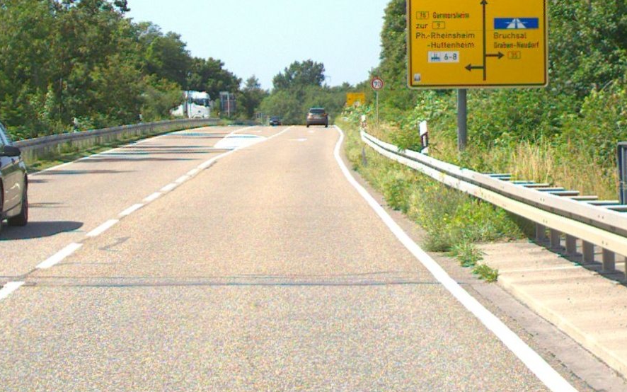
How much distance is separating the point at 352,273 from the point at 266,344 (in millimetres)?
6875

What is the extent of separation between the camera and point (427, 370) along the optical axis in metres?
13.7

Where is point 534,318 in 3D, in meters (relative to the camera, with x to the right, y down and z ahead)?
(1.55, 0.86, 17.00)

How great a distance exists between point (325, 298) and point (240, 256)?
548 cm

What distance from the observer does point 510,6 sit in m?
57.1

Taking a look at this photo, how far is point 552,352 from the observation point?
14.6 meters

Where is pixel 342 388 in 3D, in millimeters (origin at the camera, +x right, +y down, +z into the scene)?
(152, 1001, 12726)

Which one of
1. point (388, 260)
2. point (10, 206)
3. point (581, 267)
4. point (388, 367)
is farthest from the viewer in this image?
point (10, 206)

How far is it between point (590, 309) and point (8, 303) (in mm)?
4407

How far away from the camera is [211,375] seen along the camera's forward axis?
43.6ft

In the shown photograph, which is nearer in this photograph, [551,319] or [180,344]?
[180,344]

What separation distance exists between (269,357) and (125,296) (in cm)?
493

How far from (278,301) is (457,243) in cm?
780

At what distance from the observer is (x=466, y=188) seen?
32.2m

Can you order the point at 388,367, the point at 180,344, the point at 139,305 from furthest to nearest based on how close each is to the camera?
the point at 139,305 > the point at 180,344 > the point at 388,367

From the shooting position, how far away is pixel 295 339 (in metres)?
15.4

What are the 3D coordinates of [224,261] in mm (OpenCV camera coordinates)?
(-859, 626, 23471)

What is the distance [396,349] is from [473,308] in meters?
3.12

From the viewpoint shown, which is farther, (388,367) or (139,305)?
(139,305)

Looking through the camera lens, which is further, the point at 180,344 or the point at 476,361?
the point at 180,344

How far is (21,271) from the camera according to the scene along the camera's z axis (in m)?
22.0

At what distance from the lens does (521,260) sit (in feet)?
72.9

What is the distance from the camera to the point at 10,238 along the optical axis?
2725 cm
